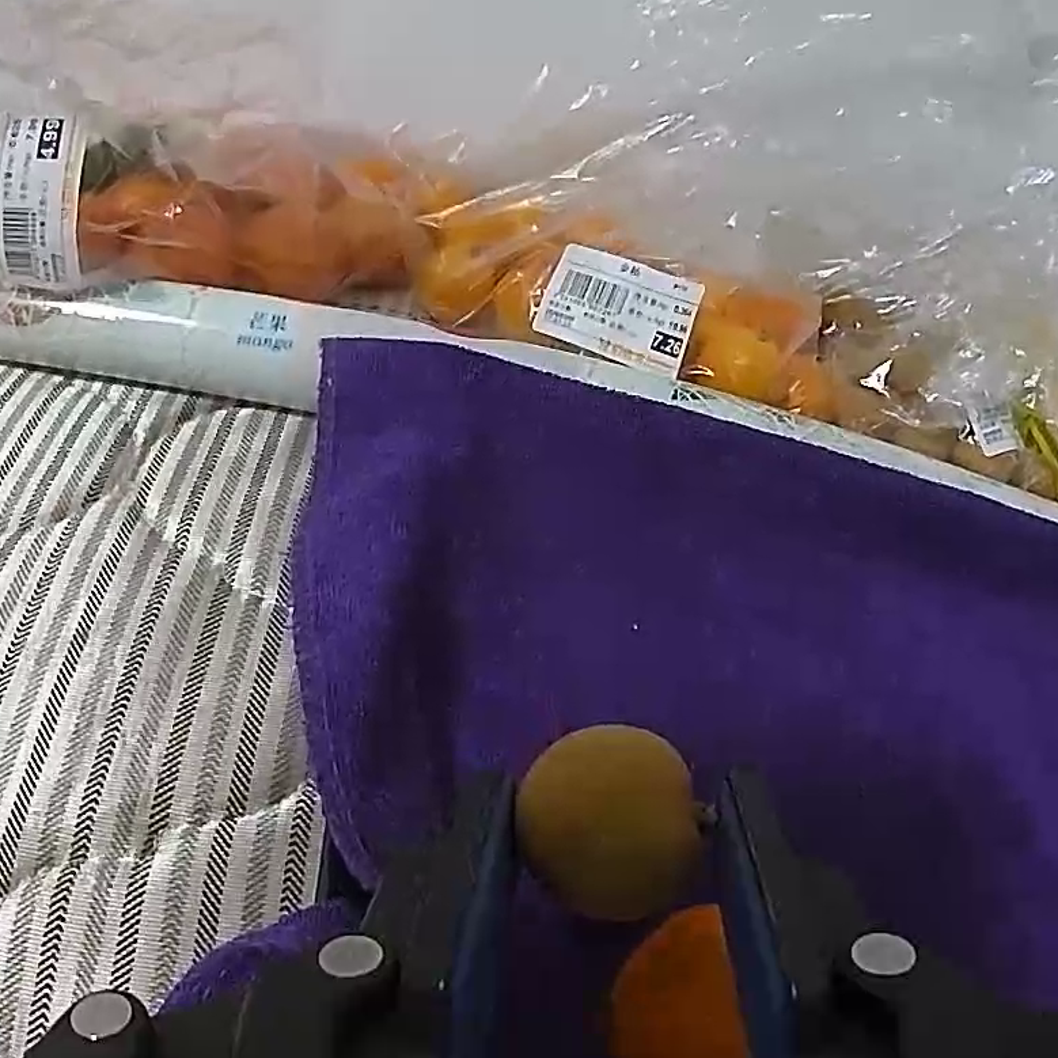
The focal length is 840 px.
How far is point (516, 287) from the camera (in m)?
0.288
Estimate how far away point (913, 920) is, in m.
0.180
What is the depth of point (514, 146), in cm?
28.0
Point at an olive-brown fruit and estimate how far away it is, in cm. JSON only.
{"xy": [610, 819], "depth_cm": 10.7}
